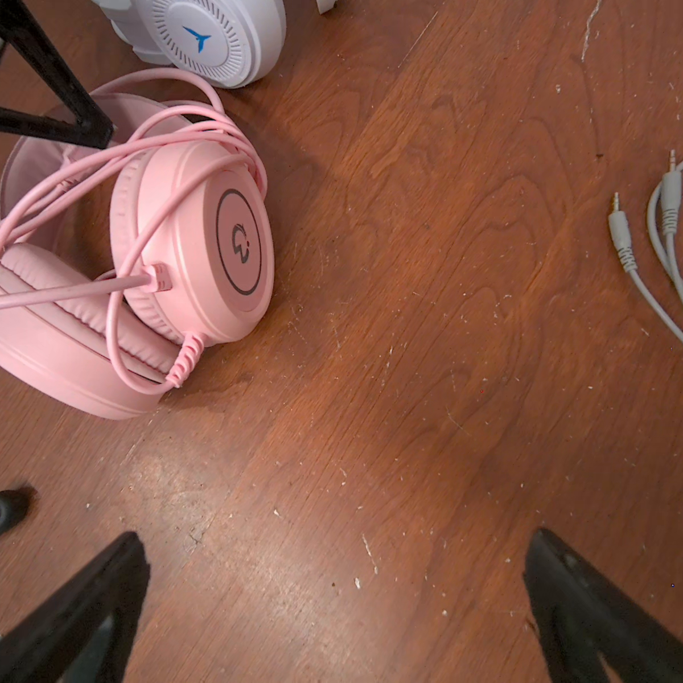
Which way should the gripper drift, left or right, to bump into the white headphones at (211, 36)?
left
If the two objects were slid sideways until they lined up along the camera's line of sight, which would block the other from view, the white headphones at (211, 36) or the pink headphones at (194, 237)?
the pink headphones
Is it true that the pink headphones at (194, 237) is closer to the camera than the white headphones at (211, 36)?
yes
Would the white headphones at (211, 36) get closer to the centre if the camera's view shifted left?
yes
